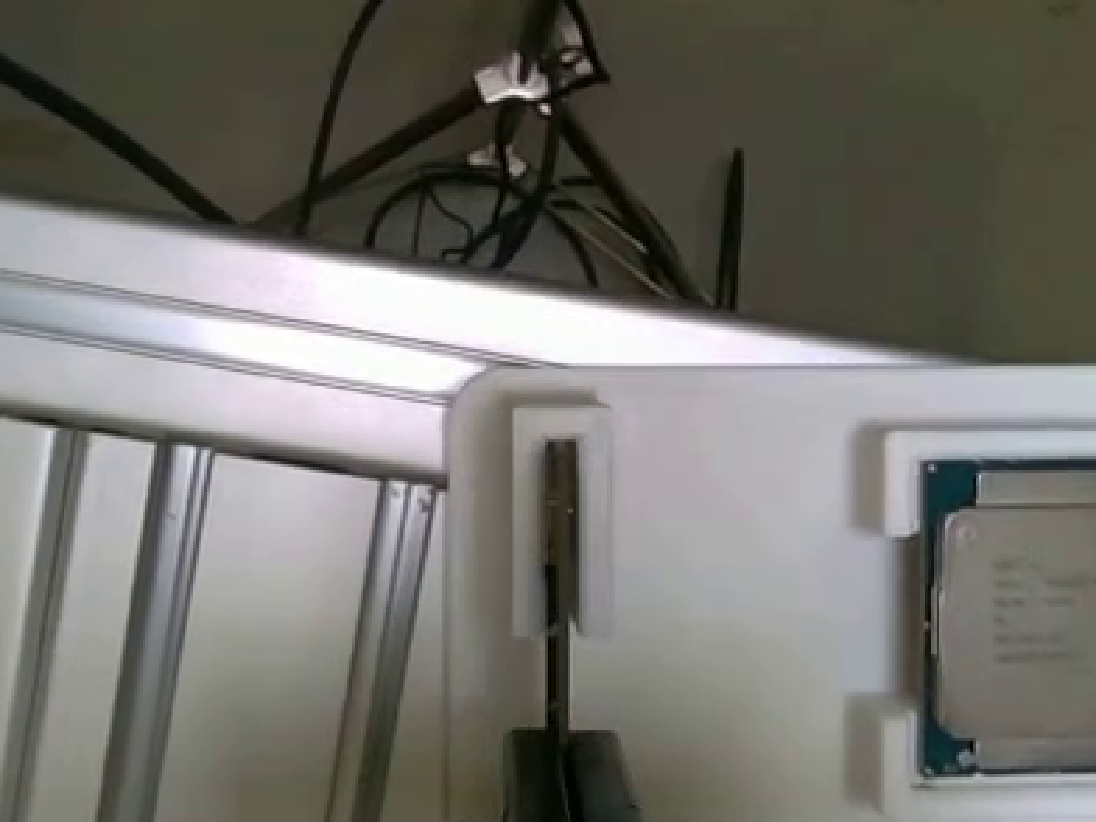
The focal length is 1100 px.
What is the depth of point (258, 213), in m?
1.02
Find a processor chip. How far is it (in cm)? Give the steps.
Location: (1061, 577)
Endpoints: (1058, 465), (1058, 770)
Apparent size = 770 − 465 = 305 px
True size ≈ 5.0 cm
Depth = focal length × true size / apparent size = 1100 × 5.0 / 305 = 18.0 cm
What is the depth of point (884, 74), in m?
1.06
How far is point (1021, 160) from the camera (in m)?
1.06
